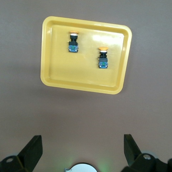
Query: Would you mind estimating how wide the yellow tray near (x=84, y=76) is (centimeters)?
Result: 33.3 centimetres
Query: What's the depth of the yellow tray near (x=84, y=76) in this frame (centimeters)?
Result: 57.9 centimetres
